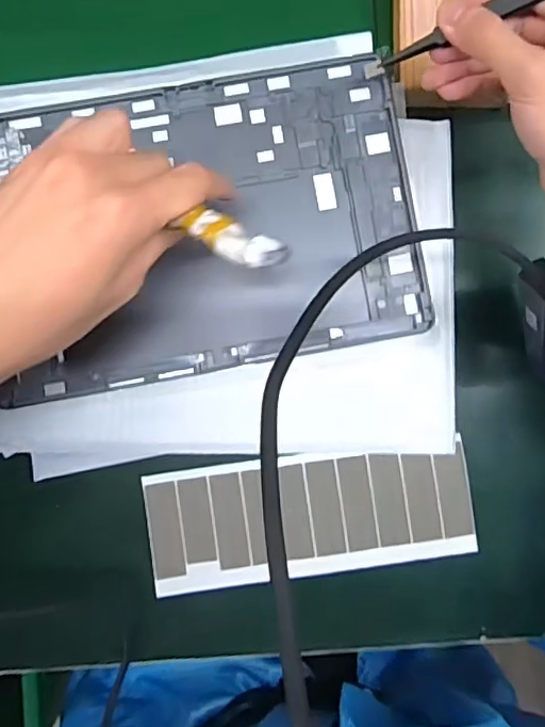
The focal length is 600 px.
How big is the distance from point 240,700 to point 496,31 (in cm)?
52.8

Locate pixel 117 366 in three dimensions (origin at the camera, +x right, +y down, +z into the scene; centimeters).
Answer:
(-9.0, 0.1, 35.3)

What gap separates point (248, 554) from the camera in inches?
16.43

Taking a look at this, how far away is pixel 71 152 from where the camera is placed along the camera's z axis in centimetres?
22.9

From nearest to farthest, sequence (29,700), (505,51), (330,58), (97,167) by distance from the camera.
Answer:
(97,167) < (505,51) < (330,58) < (29,700)

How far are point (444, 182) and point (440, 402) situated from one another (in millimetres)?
131

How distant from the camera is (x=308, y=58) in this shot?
1.130ft

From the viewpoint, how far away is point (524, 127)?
0.914 ft

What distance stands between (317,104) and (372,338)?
0.14m

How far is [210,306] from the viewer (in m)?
0.36

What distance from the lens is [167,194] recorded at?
0.24 m

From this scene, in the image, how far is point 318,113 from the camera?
1.127ft

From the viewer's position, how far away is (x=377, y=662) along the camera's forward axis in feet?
1.73

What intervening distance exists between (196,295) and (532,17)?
234 millimetres

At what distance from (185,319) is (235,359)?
1.59 inches

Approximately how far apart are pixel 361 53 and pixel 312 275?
0.14 m

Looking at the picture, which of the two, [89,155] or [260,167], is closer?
[89,155]

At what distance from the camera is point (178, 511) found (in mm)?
419

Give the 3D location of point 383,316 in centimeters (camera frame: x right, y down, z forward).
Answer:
(6.5, -2.8, 34.9)

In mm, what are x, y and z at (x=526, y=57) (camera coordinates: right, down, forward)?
(117, -141, 261)

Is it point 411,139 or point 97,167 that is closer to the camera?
point 97,167

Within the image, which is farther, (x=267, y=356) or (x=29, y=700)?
(x=29, y=700)

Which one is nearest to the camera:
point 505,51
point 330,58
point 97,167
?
point 97,167
